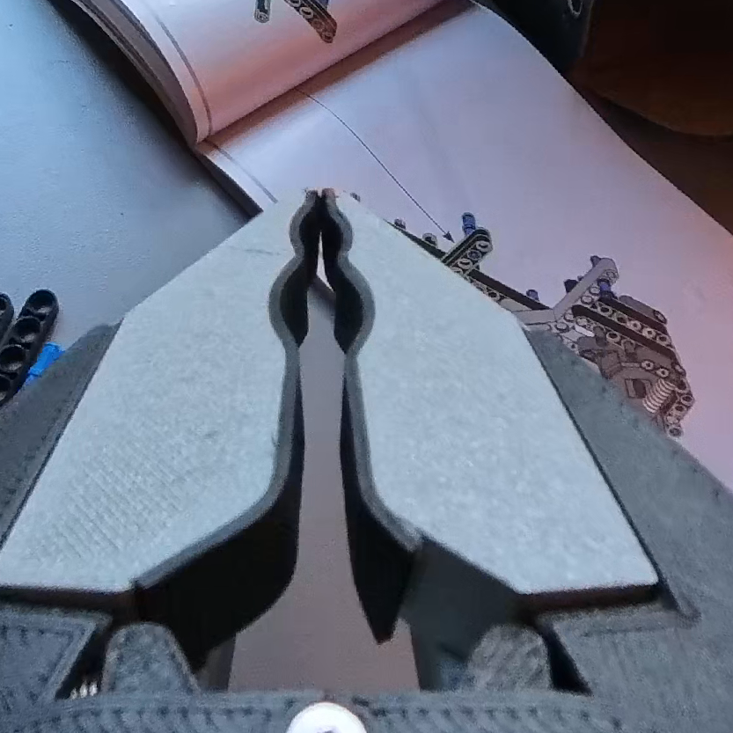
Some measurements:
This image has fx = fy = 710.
1. What's the depth to point (157, 110) (cm)?
20.4 centimetres.
2. I want to know how far point (28, 146) is from the camera. Give it in cm.
18.9 centimetres.
3. Who's farther from the camera here, point (84, 307) or point (160, 545)?
Point (84, 307).
4. Okay, point (672, 643) versus point (410, 9): which one's closer to the camera?
Point (672, 643).
